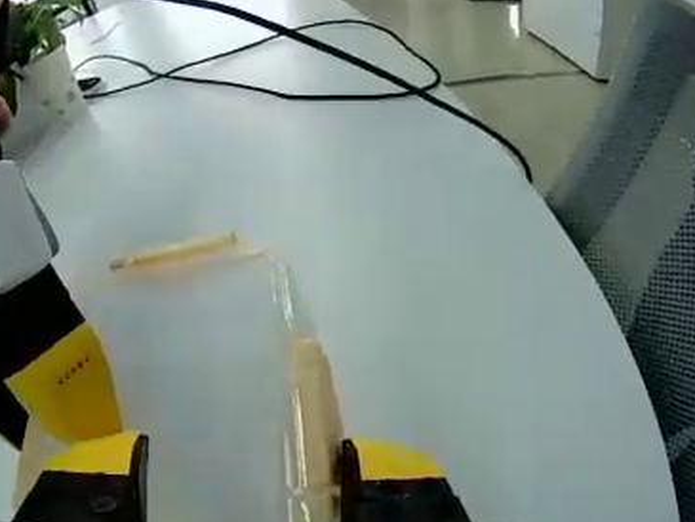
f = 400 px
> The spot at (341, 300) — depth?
The spot at (341, 300) sits about 23.3cm away.
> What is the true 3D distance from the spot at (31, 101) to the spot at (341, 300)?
I get 53.6cm.
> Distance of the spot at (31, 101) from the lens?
I'd say 41.2cm.
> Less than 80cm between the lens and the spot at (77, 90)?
yes
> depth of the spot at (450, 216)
About 26.8cm from the camera.
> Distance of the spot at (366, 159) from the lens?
The spot at (366, 159) sits about 31.5cm away.
